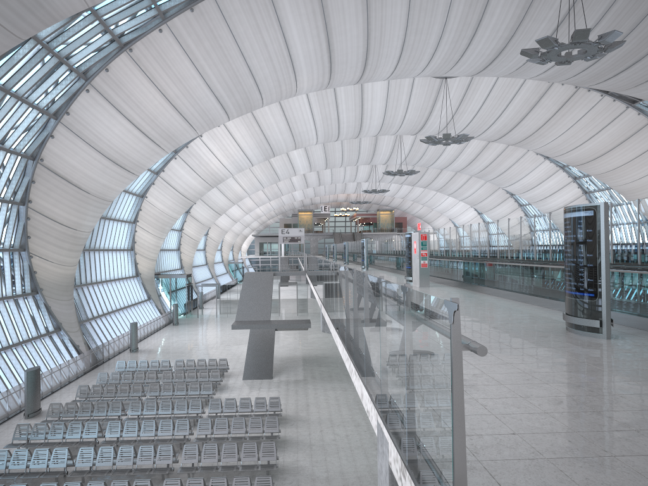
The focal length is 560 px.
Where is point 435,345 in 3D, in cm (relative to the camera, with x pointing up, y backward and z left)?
(-47, -258, -51)

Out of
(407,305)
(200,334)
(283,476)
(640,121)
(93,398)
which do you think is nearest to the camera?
(407,305)

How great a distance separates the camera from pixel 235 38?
26.1 m

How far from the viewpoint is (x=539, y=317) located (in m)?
10.1

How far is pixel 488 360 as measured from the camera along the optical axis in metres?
6.36

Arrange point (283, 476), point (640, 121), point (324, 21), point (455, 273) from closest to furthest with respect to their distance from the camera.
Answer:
point (283, 476)
point (455, 273)
point (324, 21)
point (640, 121)

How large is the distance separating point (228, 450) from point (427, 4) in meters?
21.6

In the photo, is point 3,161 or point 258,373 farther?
point 258,373

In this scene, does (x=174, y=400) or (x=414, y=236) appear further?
(x=174, y=400)

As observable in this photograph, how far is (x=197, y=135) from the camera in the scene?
32992 mm

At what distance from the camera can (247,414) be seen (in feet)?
70.5

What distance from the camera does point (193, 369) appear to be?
2772 centimetres

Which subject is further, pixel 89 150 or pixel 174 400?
pixel 89 150

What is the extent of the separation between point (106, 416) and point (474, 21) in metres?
24.5

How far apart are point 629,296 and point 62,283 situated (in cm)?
2876

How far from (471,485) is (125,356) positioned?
110 feet

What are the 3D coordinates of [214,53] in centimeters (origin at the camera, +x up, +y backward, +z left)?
(892, -2640, 517)

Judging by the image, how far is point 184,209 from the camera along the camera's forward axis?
49.6 meters

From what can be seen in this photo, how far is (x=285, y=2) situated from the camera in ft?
82.6

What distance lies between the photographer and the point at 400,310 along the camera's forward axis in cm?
340

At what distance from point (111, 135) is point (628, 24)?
26403mm

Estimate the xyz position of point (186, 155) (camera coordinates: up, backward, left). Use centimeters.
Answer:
(687, -4428, 1081)

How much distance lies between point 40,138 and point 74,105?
85.3 inches
